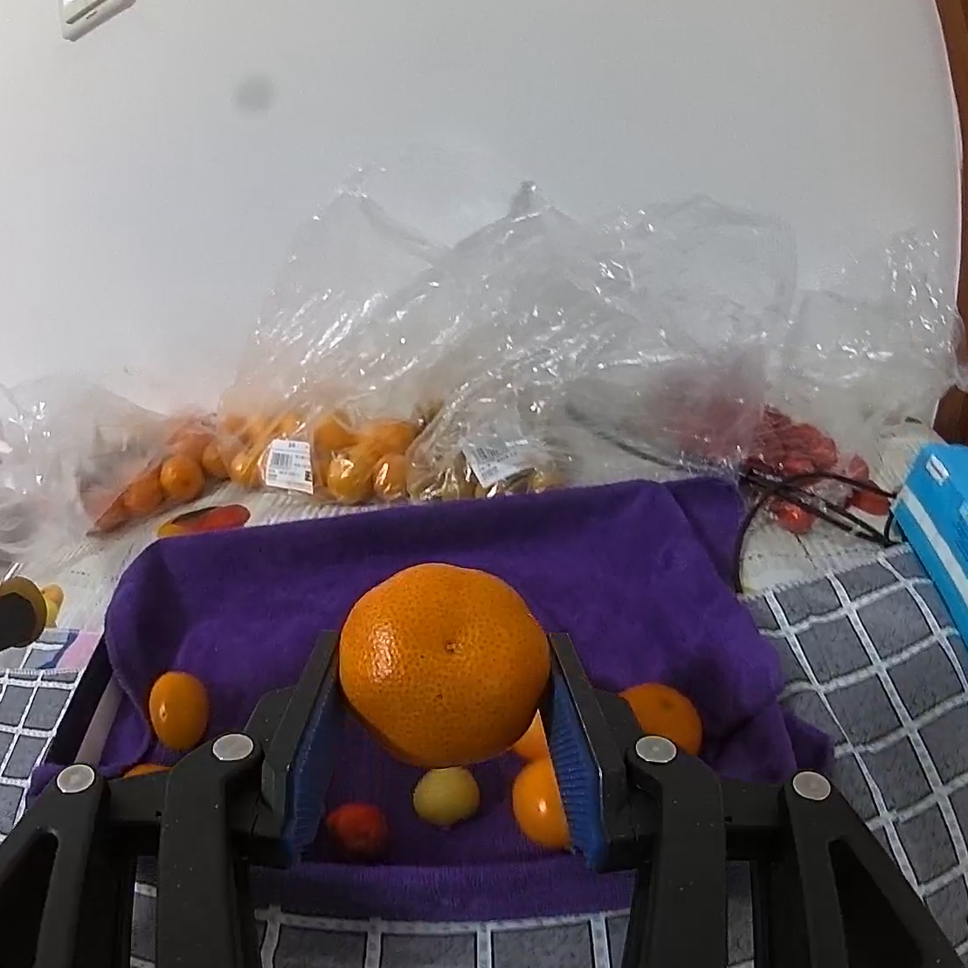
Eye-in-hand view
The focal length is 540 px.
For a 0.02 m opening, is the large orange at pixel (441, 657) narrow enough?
No.
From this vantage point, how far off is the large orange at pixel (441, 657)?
Approx. 0.097 m.
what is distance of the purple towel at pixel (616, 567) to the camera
Approx. 0.284 m.
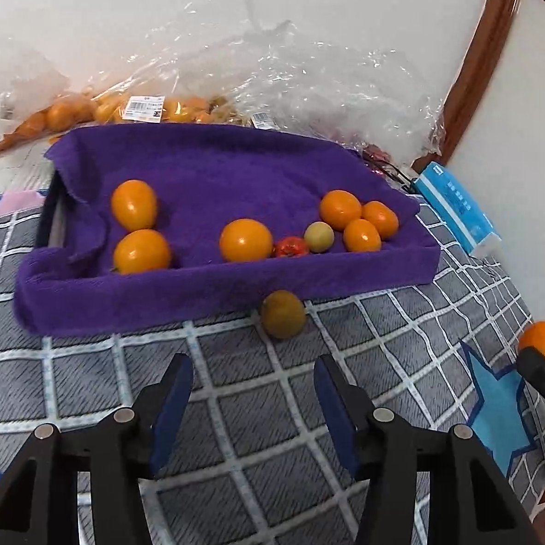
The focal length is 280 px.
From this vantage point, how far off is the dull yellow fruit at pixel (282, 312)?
Approx. 0.157 m.
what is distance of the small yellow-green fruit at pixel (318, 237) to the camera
Approx. 0.211 m.
